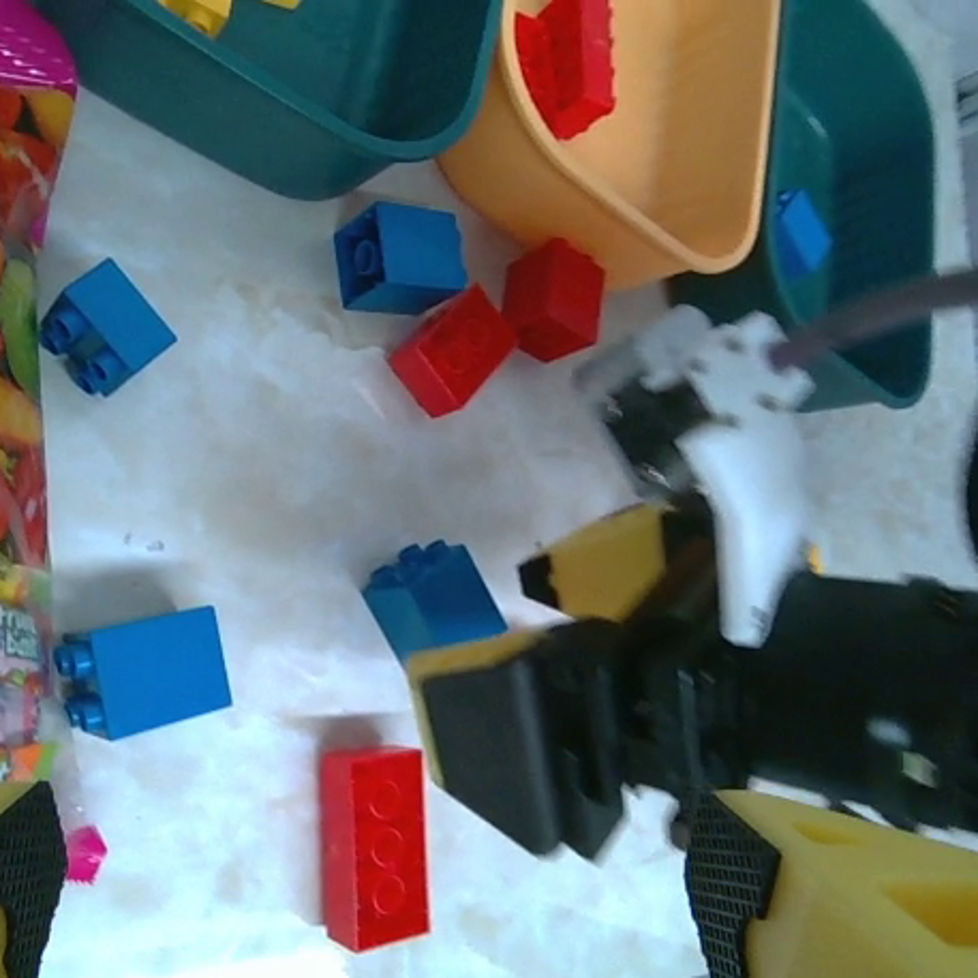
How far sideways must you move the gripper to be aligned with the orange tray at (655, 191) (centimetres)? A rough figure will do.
About 15 cm right, I think.

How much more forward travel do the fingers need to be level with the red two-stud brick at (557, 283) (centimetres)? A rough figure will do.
Around 30 cm forward.

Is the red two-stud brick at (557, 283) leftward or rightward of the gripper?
right

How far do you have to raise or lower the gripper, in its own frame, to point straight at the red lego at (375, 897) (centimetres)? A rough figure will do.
The gripper's vertical error to the red lego at (375, 897), expressed in its own frame, is 17 cm down.

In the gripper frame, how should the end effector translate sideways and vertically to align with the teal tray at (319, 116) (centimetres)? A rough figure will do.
Move the gripper 2 cm left and 7 cm up.

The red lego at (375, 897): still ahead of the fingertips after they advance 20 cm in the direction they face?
no

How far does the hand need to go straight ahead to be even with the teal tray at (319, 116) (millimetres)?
Still 218 mm.

